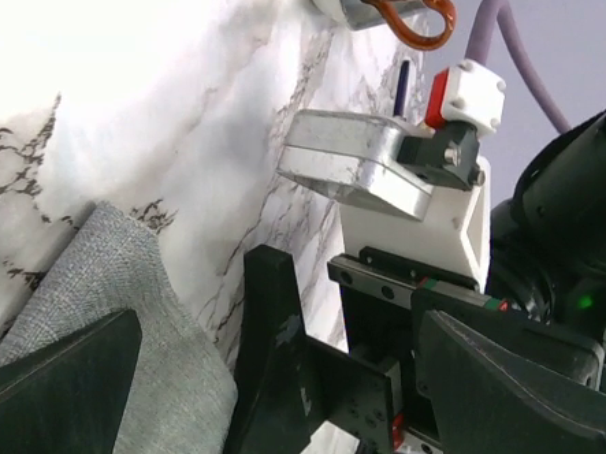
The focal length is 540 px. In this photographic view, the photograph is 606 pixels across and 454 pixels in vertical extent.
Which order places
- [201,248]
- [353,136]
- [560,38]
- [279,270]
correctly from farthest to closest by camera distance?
[560,38] → [279,270] → [201,248] → [353,136]

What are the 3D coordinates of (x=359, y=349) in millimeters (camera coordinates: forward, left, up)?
(234, -25, -54)

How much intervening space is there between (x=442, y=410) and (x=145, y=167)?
104mm

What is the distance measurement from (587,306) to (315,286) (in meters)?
0.149

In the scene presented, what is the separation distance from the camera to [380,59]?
1.378 feet

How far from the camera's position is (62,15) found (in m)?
0.120

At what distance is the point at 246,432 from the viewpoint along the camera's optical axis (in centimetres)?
21.5

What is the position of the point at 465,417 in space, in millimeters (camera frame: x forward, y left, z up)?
(111, -34, -40)

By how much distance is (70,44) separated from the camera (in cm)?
12.3

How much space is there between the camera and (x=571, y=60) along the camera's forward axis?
2.042 ft

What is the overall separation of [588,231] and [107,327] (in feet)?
0.590

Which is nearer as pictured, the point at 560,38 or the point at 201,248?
the point at 201,248

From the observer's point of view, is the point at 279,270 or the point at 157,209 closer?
the point at 157,209

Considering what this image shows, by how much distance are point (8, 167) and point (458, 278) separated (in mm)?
142

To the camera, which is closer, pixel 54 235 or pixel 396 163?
pixel 54 235

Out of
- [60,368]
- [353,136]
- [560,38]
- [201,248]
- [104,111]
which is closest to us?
[60,368]

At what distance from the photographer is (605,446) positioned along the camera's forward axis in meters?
0.062

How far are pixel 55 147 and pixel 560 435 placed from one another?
0.114 metres

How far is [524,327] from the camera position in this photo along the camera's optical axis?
15.9cm

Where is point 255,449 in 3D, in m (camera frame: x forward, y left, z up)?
(0.221, 0.020, -0.094)

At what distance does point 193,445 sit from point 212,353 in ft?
0.114

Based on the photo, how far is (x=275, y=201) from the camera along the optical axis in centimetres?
25.3

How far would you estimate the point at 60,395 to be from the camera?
0.352ft
